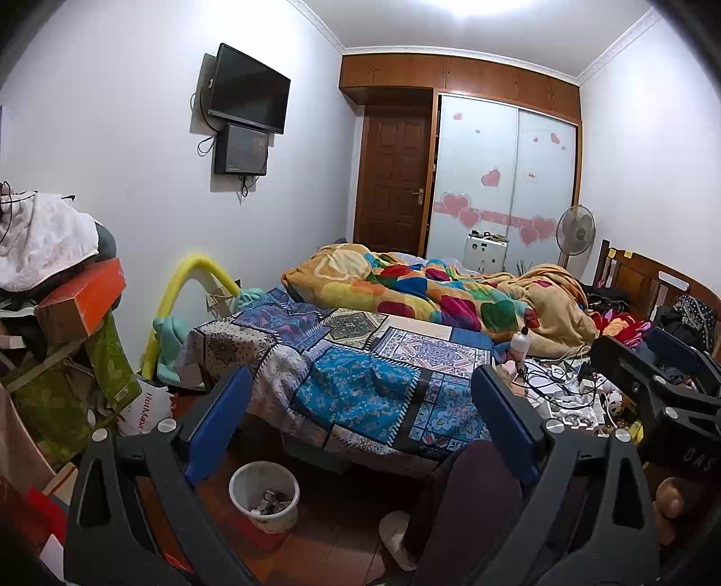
the point at (527, 421) to the television at (248, 97) dist (metres): 1.752
real distance the point at (373, 390) to the trash bin at (264, 496) (metres): 0.509
closest between the trash bin at (264, 496) and the television at (248, 97): trash bin
Distance (the point at (302, 407), the point at (425, 367)) (metres): 0.319
distance camera to the point at (425, 367) (metres): 0.671
